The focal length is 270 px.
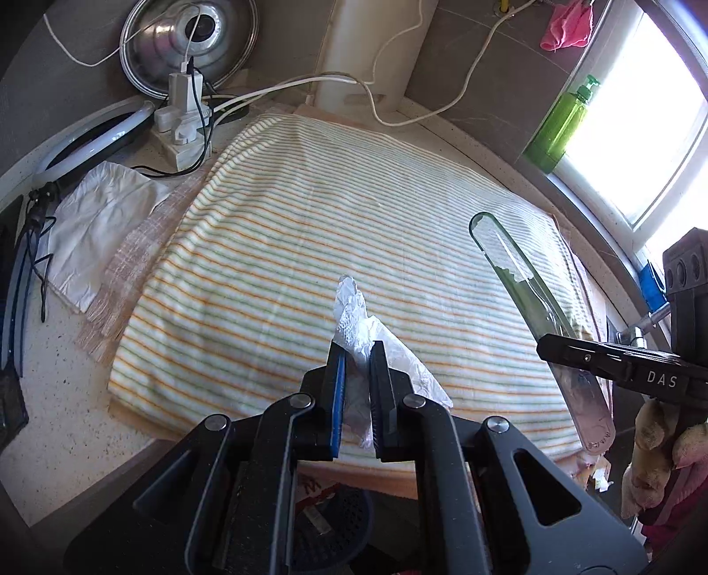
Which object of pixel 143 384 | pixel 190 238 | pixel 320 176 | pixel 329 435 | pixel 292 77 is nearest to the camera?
pixel 329 435

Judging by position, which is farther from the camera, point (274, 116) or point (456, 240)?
point (274, 116)

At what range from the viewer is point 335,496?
0.444 m

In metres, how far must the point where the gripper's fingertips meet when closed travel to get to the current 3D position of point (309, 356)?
0.074

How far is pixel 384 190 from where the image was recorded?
33.4 cm

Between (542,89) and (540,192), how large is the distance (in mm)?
238

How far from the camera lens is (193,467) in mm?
49

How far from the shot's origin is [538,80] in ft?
1.147

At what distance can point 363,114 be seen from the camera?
20.44 inches

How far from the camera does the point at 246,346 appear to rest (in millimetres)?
183

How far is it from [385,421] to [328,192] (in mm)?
270

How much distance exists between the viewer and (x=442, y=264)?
0.286m

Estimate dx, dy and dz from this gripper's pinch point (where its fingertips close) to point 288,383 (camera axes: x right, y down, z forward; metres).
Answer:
(-0.047, 0.038, 0.050)

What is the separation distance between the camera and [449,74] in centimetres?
46.8

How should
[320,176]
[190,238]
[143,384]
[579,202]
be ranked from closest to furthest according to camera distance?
[143,384], [190,238], [320,176], [579,202]

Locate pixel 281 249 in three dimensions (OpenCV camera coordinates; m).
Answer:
(-0.067, -0.029, 0.241)

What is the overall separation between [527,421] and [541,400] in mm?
32

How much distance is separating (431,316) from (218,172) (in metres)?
0.278

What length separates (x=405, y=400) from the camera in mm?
77

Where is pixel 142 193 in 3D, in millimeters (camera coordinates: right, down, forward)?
(-251, -104, 237)

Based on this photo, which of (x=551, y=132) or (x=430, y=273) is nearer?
(x=430, y=273)

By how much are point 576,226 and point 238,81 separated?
0.841m

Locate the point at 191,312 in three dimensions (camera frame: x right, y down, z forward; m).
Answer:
(-0.127, 0.025, 0.183)

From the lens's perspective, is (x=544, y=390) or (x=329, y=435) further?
(x=544, y=390)

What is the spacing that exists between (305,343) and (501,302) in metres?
0.212

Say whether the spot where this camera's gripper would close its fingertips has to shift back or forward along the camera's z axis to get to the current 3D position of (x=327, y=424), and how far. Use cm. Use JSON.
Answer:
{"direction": "back", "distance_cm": 5.9}

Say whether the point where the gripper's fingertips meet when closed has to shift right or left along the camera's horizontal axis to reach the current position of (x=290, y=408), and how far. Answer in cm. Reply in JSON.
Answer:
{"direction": "left", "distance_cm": 1.9}
